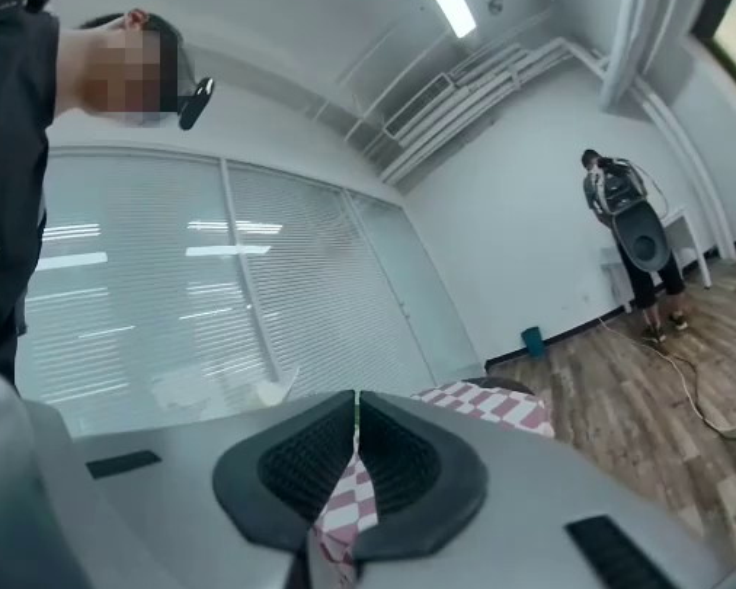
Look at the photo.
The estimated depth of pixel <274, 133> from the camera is 155.6 cm.
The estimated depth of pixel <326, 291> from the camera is 126.2 cm.
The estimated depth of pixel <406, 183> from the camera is 305.9 cm.
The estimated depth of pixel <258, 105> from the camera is 157.7 cm.
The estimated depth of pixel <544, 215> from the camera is 201.4 cm.
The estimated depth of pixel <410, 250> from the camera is 241.6 cm.
